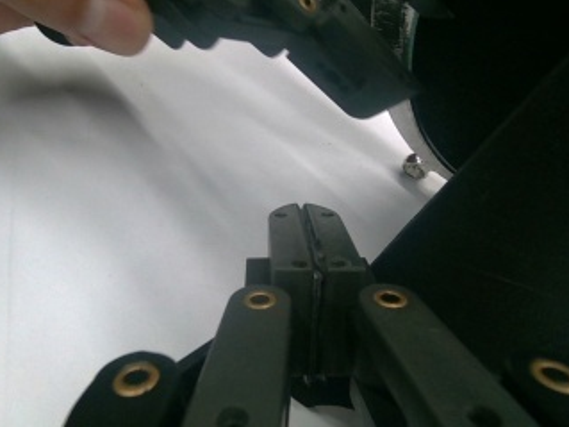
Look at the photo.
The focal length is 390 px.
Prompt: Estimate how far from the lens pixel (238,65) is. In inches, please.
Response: Roughly 8.4 inches.

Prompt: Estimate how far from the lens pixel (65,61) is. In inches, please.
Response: Roughly 7.6 inches.

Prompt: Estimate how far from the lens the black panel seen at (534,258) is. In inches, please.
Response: Roughly 3.2 inches.

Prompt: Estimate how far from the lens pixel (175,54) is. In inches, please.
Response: Roughly 8.3 inches.

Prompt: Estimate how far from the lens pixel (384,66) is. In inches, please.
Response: Roughly 4.6 inches.

